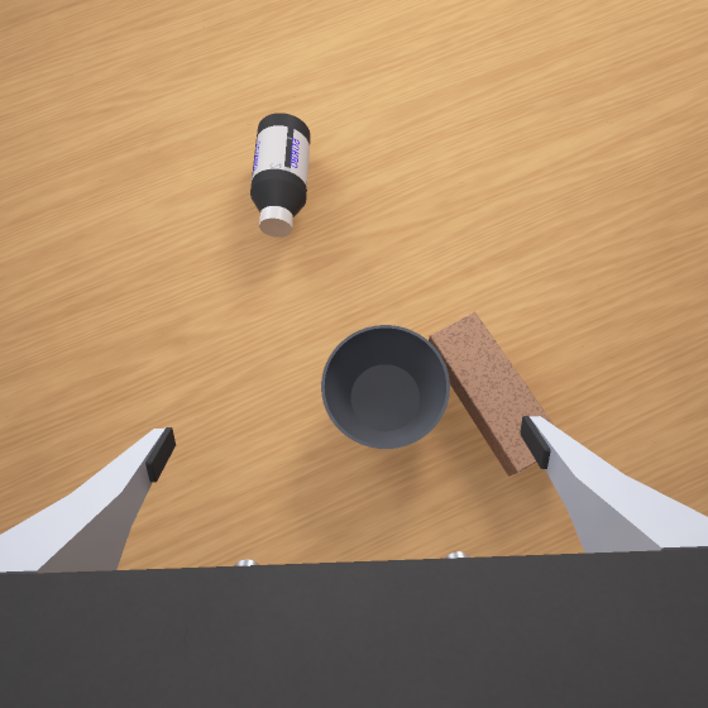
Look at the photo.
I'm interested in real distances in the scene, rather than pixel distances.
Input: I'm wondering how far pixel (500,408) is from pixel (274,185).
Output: 10.7 in
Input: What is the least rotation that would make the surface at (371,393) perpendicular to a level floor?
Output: 90°
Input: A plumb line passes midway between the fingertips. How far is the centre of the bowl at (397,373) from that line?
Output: 2.9 in
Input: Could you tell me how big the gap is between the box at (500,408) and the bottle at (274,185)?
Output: 6.4 in
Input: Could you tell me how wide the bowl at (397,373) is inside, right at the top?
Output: 3.6 in
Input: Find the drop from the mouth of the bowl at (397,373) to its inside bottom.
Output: 1.6 in
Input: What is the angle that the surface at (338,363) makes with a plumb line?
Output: 20°
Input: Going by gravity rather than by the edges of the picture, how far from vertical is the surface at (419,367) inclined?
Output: 28°
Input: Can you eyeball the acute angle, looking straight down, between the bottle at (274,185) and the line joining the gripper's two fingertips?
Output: 87°
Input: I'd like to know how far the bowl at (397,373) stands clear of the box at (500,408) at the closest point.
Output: 0.4 in
